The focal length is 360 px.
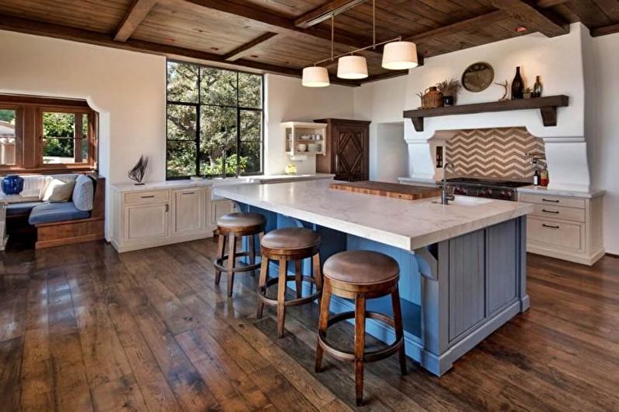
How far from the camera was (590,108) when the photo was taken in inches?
164

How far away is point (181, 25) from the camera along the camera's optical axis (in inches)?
170

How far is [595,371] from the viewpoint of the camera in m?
2.09

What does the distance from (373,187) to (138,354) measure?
2.19 m

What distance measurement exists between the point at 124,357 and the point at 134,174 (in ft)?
11.1

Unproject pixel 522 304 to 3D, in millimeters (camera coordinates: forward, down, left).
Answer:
(2842, 769, -1667)

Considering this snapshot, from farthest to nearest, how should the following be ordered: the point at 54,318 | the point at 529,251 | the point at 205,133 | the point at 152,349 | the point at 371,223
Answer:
the point at 205,133 → the point at 529,251 → the point at 54,318 → the point at 152,349 → the point at 371,223

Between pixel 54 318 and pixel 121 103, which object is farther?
pixel 121 103

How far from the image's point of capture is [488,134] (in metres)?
5.54

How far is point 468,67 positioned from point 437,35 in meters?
0.92

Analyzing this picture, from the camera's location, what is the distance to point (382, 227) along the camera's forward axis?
184cm

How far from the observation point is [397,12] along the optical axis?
3.91m

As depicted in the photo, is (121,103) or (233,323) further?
(121,103)

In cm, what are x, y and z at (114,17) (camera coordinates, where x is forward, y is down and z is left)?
(409, -212, 219)

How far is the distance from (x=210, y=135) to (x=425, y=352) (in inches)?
191

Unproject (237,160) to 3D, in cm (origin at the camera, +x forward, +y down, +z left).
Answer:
(616, -77, 123)

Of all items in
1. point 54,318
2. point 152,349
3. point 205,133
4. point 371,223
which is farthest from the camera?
point 205,133

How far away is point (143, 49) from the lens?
16.3ft

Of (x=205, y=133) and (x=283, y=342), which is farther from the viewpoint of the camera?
(x=205, y=133)

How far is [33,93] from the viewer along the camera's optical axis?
14.3 ft

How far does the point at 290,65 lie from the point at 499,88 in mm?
3294

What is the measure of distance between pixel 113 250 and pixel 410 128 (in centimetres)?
470

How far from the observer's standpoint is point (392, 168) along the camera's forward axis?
759cm
